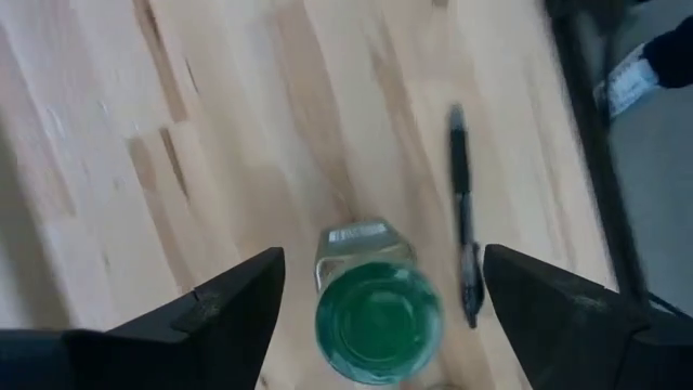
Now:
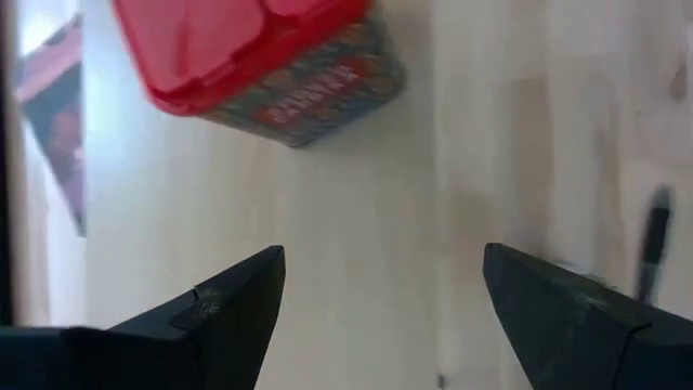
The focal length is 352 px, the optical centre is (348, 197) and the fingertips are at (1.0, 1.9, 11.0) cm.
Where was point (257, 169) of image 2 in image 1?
out of view
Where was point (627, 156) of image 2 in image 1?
[411, 78]
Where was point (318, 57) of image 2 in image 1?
out of view
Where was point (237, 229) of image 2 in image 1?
out of view
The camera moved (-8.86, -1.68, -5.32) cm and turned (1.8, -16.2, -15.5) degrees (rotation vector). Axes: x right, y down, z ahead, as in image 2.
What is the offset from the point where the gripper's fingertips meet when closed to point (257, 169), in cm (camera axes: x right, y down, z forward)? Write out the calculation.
Same point in image 1: out of view, so can't triangulate
Depth ≈ 17.1 cm
Right of the camera = (x - centre x) · depth / focal length = (257 - 348) · 17.1 / 352 = -4.4 cm
Down from the camera = (y - centre y) · depth / focal length = (169 - 197) · 17.1 / 352 = -1.4 cm
Offset = (right, down, depth) - fingertips = (-4.4, -1.4, 17.1) - (1.0, 1.9, 11.0) = (-5.4, -3.3, 6.1) cm
Between the fingers? no
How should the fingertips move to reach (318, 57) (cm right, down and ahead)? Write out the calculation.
Same point in image 1: out of view, so can't triangulate
Depth ≈ 10.3 cm
Right of the camera = (x - centre x) · depth / focal length = (318 - 348) · 10.3 / 352 = -0.9 cm
Down from the camera = (y - centre y) · depth / focal length = (57 - 197) · 10.3 / 352 = -4.1 cm
Offset = (right, down, depth) - fingertips = (-0.9, -4.1, 10.3) - (1.0, 1.9, 11.0) = (-1.9, -6.0, -0.7) cm
Between the fingers? no
